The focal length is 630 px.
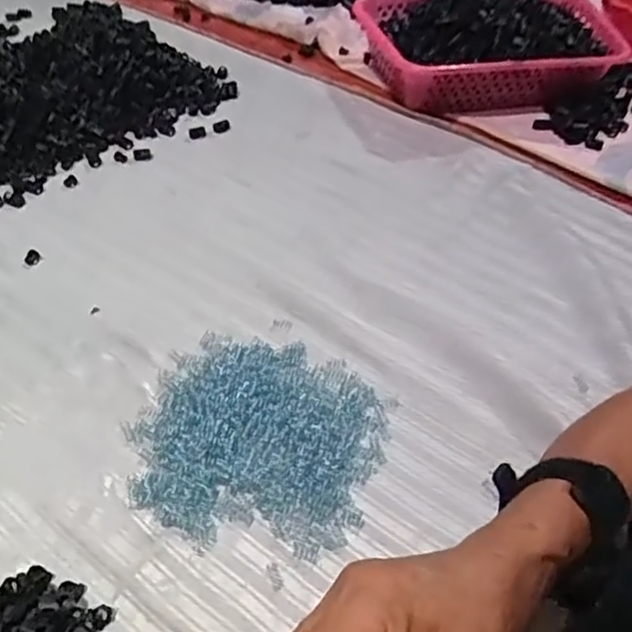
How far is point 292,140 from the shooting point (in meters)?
0.756

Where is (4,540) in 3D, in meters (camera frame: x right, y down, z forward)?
(-0.205, 0.148, 0.400)

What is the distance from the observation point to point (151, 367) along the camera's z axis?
0.501m

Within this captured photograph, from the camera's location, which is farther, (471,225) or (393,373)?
(471,225)

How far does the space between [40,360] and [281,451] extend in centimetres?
21.6

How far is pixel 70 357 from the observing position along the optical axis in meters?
0.510

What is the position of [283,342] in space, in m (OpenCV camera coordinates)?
(-0.028, 0.023, 0.532)

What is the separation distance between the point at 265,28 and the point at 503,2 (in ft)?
1.106

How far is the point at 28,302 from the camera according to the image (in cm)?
55.1

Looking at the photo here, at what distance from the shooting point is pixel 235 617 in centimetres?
37.2

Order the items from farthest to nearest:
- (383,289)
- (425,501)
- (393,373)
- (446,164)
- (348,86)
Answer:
1. (348,86)
2. (446,164)
3. (383,289)
4. (393,373)
5. (425,501)

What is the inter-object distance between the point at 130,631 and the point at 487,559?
22.8 cm

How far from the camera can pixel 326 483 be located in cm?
43.7

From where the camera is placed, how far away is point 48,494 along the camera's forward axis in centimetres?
42.1

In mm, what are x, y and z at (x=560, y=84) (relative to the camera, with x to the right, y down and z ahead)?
(303, -287, 819)

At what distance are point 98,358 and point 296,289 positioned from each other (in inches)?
7.24

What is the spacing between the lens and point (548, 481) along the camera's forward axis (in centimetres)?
32.1

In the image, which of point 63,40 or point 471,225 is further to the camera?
point 63,40

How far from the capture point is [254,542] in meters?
0.407

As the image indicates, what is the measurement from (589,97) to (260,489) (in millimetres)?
689

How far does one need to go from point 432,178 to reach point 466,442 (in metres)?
0.359

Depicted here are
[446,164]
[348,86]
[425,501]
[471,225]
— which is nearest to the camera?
[425,501]

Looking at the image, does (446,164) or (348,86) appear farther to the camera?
(348,86)
